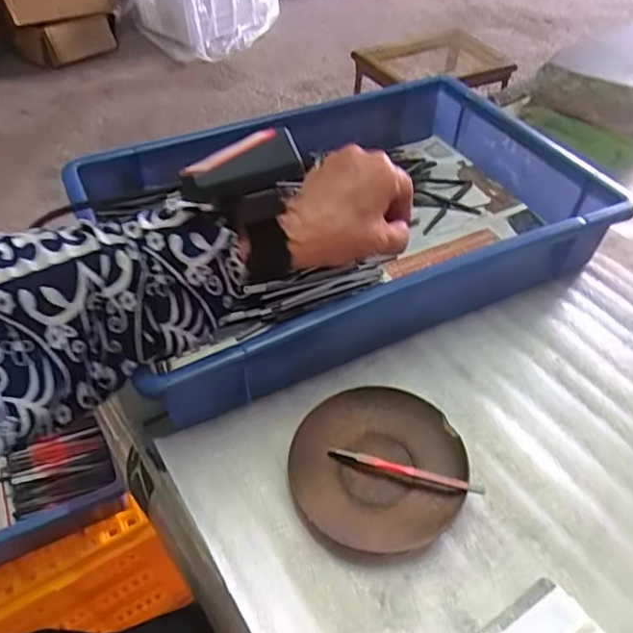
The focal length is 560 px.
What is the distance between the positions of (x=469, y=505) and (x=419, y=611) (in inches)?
2.89

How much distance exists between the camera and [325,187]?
369mm

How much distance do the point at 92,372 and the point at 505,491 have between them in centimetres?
27.1

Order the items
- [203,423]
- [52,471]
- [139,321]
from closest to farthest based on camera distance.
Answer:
[139,321]
[203,423]
[52,471]

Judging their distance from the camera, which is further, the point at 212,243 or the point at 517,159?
the point at 517,159

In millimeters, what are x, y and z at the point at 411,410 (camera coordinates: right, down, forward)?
(68, 67, 405)

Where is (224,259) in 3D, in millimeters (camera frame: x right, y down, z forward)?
(-54, -34, 331)

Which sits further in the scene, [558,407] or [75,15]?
[75,15]

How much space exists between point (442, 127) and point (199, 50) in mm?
1765

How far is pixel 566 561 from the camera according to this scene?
0.341m

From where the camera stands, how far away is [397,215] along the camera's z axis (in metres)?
0.411

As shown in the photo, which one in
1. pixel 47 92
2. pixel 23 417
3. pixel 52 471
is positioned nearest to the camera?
pixel 23 417

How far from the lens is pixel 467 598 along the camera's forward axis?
1.088ft

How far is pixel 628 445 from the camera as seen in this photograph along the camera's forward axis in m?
0.395

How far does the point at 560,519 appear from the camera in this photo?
1.174 ft

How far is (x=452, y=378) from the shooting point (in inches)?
17.10

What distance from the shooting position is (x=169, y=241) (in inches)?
12.86

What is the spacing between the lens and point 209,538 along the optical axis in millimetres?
335

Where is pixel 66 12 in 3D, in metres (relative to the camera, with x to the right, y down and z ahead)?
(-0.831, -1.012, 1.882)

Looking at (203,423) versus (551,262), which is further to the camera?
(551,262)

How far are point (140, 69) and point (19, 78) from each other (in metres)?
0.399

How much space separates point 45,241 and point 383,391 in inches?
9.48

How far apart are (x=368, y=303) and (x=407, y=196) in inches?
3.32
